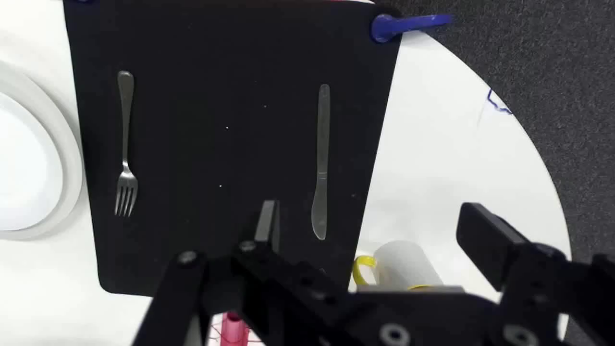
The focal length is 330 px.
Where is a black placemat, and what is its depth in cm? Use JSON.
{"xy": [231, 61], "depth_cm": 37.7}
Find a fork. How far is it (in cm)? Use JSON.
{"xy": [127, 180], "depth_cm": 42.3}
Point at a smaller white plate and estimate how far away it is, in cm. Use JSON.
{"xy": [30, 172], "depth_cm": 40.9}
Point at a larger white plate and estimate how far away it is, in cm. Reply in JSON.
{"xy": [18, 87], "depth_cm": 36.2}
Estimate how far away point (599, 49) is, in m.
1.099
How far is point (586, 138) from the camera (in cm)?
121.2
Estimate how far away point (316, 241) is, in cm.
46.9
